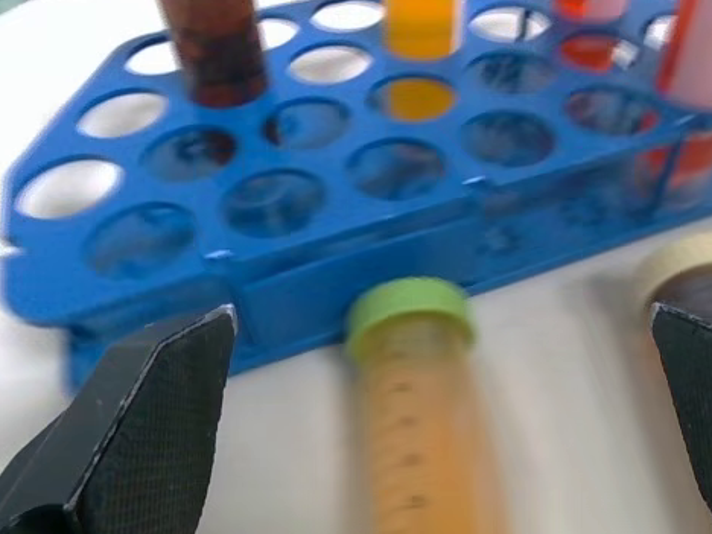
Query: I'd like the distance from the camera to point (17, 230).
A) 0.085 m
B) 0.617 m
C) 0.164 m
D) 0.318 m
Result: C)
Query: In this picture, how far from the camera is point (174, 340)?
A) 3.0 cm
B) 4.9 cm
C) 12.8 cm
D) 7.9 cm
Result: D)
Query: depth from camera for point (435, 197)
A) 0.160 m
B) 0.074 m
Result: A)
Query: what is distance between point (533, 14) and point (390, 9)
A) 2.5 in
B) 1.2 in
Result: A)
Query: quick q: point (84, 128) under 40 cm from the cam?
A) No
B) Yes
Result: B)
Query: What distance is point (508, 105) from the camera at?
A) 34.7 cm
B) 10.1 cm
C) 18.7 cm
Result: C)
